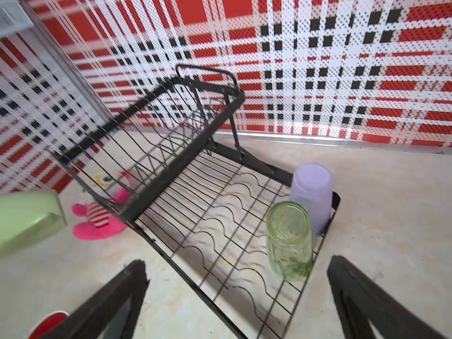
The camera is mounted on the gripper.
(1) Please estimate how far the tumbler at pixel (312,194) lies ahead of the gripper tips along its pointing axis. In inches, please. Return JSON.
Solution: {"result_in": 7.5}
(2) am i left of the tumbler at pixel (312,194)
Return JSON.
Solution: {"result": true}
